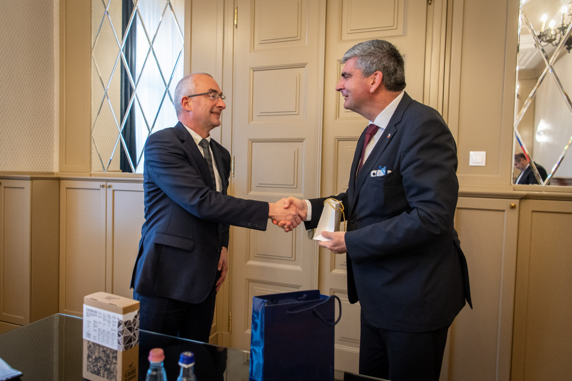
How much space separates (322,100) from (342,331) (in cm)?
140

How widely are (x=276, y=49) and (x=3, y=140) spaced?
2.03 metres

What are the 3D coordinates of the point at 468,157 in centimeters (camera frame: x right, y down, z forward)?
(97, -18, 211)

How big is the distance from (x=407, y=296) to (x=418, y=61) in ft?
4.84

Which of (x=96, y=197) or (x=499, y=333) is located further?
(x=96, y=197)

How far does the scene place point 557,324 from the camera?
6.59 ft

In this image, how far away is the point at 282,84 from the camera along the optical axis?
2.50 metres

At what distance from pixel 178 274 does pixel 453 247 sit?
1.00 m

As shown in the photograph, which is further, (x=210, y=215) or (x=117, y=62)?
(x=117, y=62)

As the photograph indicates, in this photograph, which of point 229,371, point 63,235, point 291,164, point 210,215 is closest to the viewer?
point 229,371

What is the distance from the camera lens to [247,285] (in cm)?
262

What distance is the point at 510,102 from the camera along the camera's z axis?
80.2 inches

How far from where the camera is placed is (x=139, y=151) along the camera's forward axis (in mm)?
3043

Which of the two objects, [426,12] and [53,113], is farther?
[53,113]

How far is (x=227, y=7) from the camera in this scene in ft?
8.54

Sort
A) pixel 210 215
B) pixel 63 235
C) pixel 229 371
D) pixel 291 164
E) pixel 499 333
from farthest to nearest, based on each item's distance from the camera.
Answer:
pixel 63 235, pixel 291 164, pixel 499 333, pixel 210 215, pixel 229 371

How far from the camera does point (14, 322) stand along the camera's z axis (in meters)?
2.77

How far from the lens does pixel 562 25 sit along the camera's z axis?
2.04m

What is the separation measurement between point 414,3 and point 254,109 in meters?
1.12

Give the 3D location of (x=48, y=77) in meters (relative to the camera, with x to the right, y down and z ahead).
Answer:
(-1.83, -0.87, 3.04)

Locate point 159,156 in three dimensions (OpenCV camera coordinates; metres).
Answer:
(-0.49, -0.13, 1.55)

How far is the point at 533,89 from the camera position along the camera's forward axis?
81.7 inches

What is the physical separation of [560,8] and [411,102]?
138 centimetres
